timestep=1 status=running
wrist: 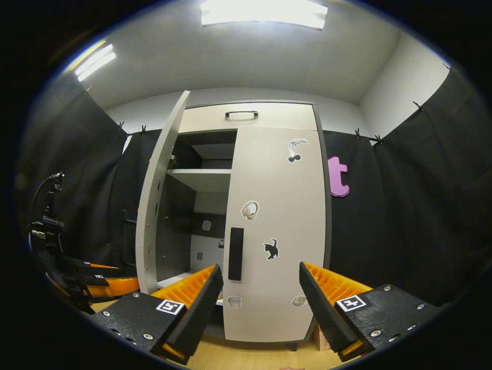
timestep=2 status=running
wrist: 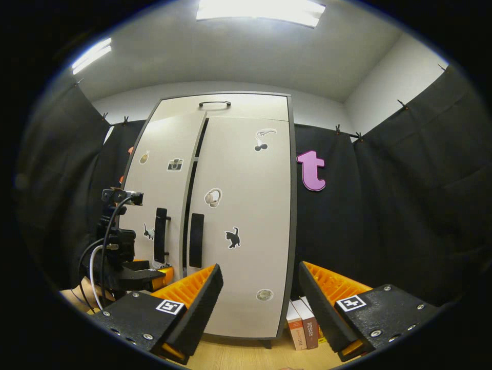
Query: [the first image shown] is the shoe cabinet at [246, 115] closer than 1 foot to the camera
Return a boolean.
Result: False
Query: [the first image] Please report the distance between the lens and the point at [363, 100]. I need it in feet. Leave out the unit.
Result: 5
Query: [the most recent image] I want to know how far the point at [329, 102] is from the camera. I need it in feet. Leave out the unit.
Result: 6
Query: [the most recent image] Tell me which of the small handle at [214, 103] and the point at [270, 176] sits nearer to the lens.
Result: point at [270, 176]
